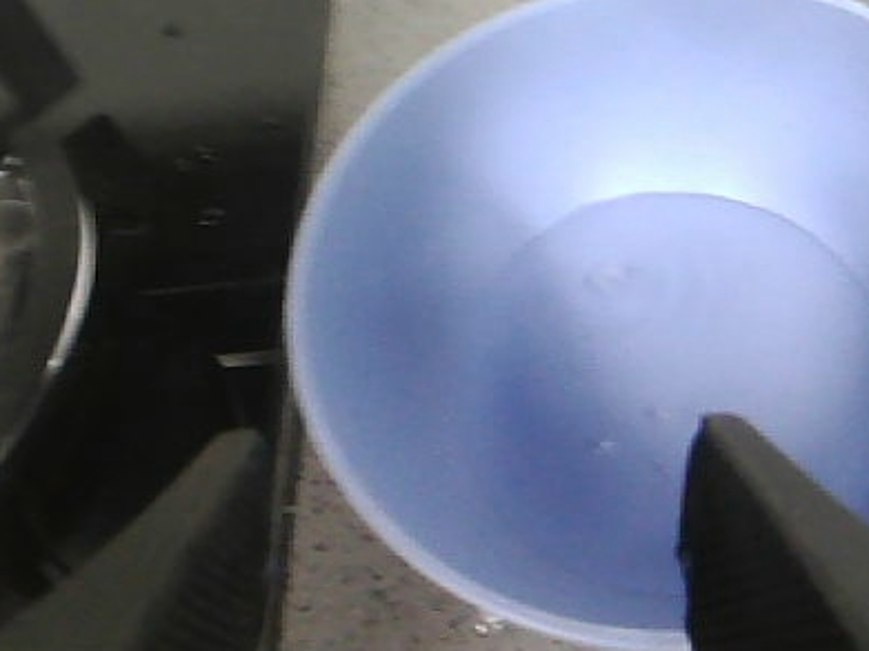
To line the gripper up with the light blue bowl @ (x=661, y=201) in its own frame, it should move 4.9 centimeters right and 2.9 centimeters down.
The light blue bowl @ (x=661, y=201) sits 18.1 centimeters from the gripper's fingertips.
